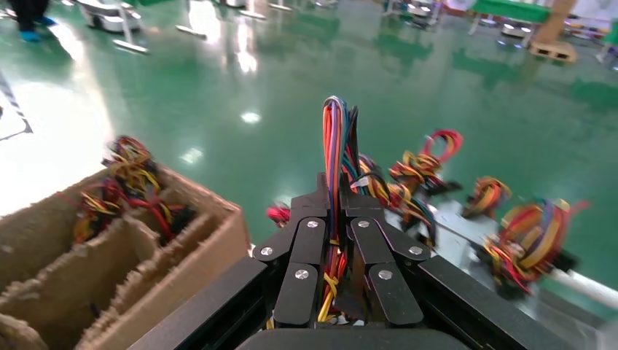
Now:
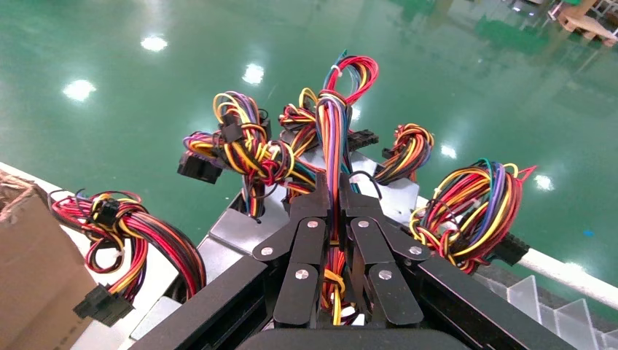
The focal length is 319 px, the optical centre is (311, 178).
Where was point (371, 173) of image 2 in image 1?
[459, 212]
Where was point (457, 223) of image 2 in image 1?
[521, 244]
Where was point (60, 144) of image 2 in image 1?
hidden
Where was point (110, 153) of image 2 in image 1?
hidden
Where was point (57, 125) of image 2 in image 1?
hidden
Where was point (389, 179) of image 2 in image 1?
[473, 217]
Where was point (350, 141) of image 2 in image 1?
[442, 189]
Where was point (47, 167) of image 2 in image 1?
hidden
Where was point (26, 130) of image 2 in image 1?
hidden
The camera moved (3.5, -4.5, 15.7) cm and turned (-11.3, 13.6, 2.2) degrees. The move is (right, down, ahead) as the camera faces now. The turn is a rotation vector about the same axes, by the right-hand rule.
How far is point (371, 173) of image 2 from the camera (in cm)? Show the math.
In image 1: (459, 212)
Lens distortion: small
Corrected for the turn = (459, 212) rotated by (11.3, -13.6, -2.2) degrees = (374, 145)
Disparity in y = 145 - 173 = -28 px
Pixels from centre = 145 - 178 = -33 px
Depth = (focal length × move down - pixels from centre × move ahead) / disparity = (319 × (-4.5) - (-33) × 15.7) / (-28) = (-1435.5 - (-518.1)) / (-28) = -917.4 / (-28) = 32.8 cm
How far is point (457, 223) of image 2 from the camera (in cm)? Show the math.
In image 1: (521, 244)
Lens distortion: small
Corrected for the turn = (521, 244) rotated by (11.3, -13.6, -2.2) degrees = (424, 170)
Disparity in y = 170 - 223 = -53 px
Pixels from centre = 170 - 178 = -8 px
Depth = (focal length × move down - pixels from centre × move ahead) / disparity = (319 × (-4.5) - (-8) × 15.7) / (-53) = (-1435.5 - (-125.6)) / (-53) = -1309.9 / (-53) = 24.7 cm
